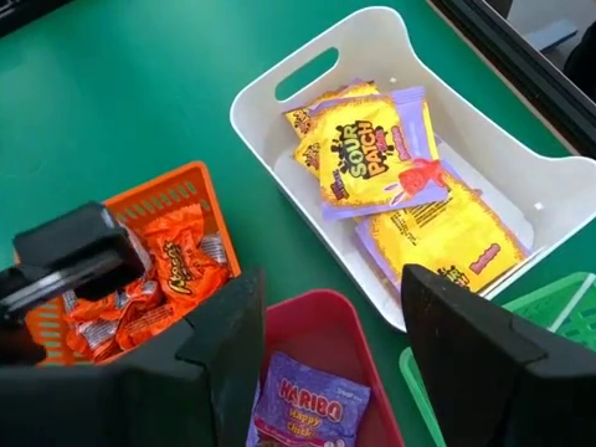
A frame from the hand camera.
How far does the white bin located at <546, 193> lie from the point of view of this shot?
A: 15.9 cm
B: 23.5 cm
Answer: B
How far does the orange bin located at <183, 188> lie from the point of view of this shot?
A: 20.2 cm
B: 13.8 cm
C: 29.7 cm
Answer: C
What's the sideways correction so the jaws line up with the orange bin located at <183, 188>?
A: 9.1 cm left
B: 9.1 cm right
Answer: A
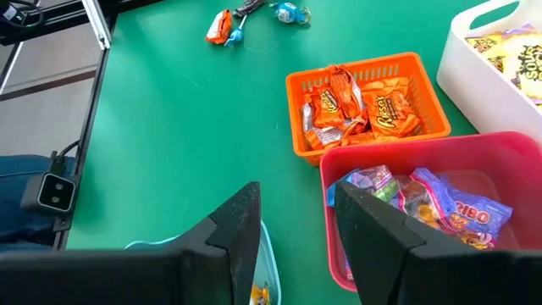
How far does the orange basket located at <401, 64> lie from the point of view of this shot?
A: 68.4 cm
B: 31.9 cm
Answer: B
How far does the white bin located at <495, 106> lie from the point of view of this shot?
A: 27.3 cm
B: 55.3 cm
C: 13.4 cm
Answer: A
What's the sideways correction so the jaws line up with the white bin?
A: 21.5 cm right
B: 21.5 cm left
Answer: A
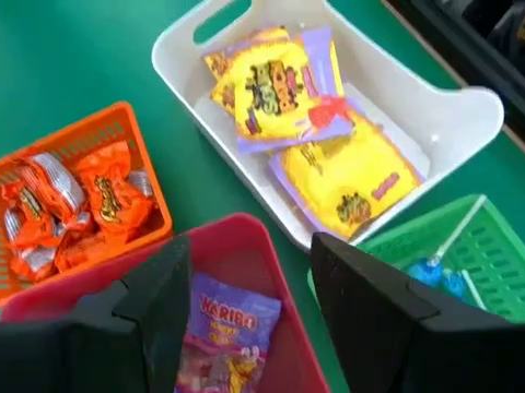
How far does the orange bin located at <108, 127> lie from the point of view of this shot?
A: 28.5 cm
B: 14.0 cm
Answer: A
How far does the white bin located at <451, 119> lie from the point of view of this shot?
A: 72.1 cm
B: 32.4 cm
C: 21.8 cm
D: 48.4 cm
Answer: C
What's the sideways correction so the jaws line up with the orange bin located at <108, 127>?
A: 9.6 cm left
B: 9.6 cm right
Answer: A
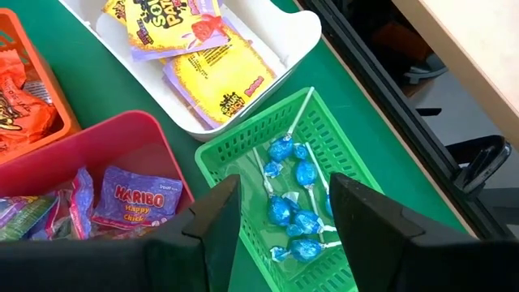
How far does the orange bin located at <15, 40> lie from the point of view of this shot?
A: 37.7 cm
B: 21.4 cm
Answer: B
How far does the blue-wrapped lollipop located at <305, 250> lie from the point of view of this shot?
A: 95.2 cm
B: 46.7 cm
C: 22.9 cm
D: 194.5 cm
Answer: C
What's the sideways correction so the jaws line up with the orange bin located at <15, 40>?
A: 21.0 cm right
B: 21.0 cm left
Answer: B
